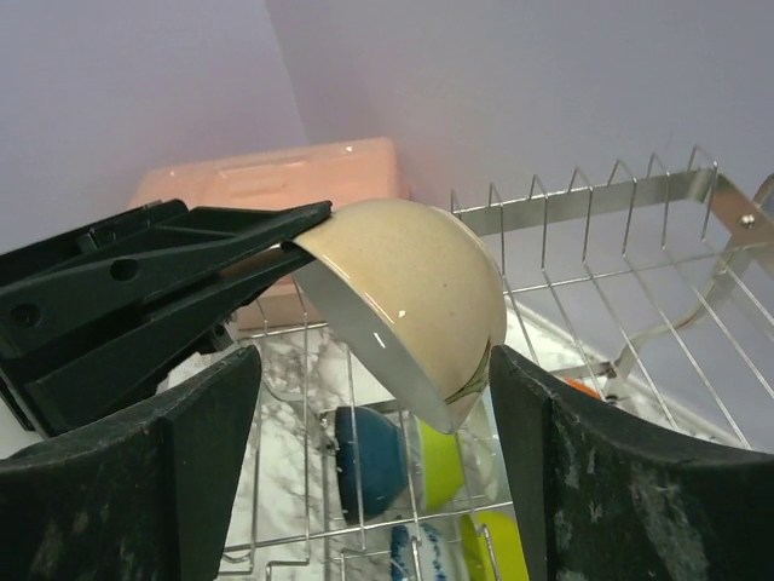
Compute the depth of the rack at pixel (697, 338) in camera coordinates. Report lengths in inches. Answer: 21.2 inches
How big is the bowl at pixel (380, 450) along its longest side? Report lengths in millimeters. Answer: 107 millimeters
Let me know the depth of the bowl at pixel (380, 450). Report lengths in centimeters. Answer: 47.4 centimeters
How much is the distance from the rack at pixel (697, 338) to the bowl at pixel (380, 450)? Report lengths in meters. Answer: 0.383 meters
